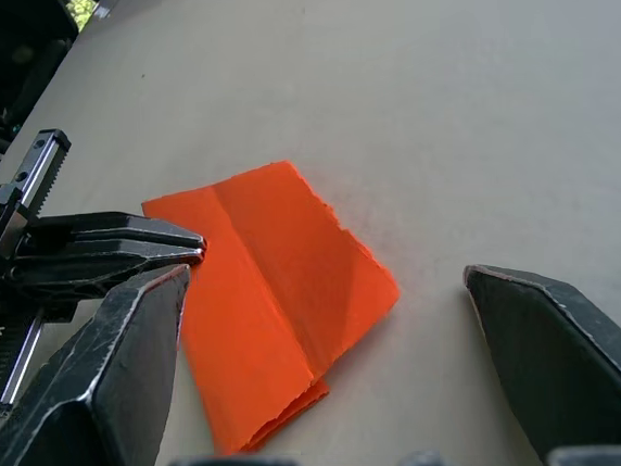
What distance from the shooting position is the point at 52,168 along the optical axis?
0.181m

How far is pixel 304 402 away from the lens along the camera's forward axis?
0.386 ft

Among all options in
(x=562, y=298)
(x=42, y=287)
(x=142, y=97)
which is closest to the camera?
(x=562, y=298)

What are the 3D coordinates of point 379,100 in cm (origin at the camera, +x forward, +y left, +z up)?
(16.4, -2.7, 5.1)

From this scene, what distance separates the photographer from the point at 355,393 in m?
0.115

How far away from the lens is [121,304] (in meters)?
0.073

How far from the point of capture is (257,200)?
0.170 m

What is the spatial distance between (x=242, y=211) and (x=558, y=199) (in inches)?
4.34

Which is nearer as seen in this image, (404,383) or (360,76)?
(404,383)

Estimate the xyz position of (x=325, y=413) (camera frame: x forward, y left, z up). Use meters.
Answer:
(0.117, -0.004, -0.049)

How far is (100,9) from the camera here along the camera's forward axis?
545 millimetres

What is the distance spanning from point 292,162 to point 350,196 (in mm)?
38

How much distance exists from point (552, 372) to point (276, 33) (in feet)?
0.726

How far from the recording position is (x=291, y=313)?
0.440ft

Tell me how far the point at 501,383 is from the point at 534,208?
50mm

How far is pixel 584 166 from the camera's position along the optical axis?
0.367 ft

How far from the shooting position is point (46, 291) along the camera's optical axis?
155mm

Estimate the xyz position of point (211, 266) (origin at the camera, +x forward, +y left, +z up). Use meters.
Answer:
(0.161, 0.038, -0.013)

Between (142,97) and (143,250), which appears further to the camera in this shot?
(142,97)

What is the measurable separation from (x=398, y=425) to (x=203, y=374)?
6.2cm

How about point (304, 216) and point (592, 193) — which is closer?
point (592, 193)

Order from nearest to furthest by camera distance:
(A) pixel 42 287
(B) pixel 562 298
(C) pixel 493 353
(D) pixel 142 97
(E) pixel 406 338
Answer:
(B) pixel 562 298, (C) pixel 493 353, (E) pixel 406 338, (A) pixel 42 287, (D) pixel 142 97

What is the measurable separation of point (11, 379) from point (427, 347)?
14.4 cm
